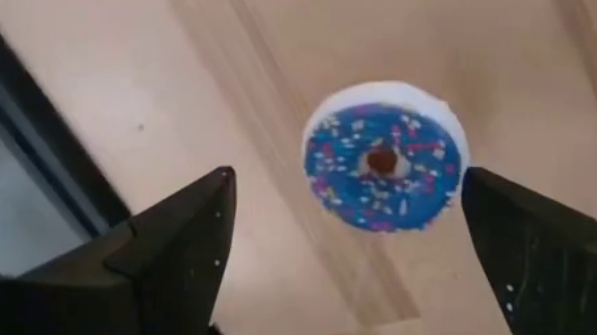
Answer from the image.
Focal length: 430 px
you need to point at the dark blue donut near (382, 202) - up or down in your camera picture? down
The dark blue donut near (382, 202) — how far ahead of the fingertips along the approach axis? roughly 1.3 cm
